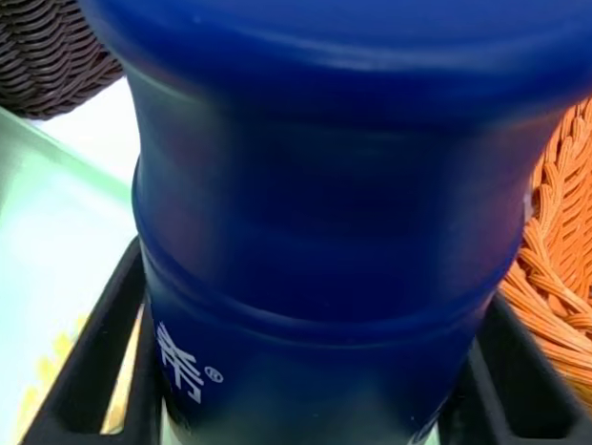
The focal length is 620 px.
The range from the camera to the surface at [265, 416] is 88 millimetres.
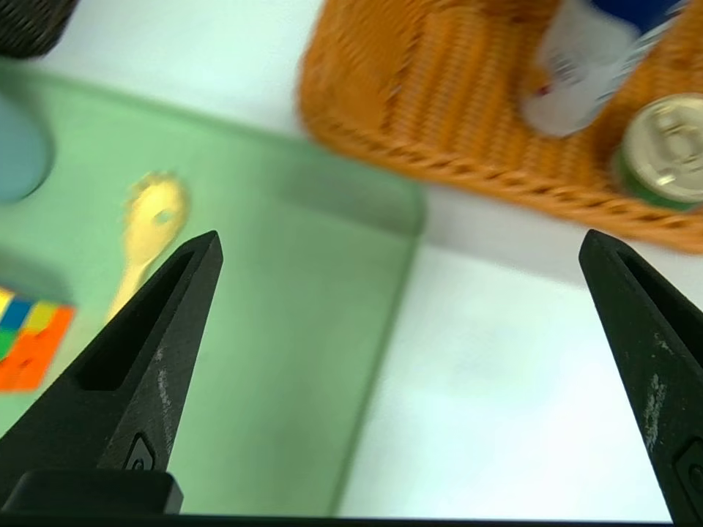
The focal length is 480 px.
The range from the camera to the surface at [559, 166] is 314 millimetres.
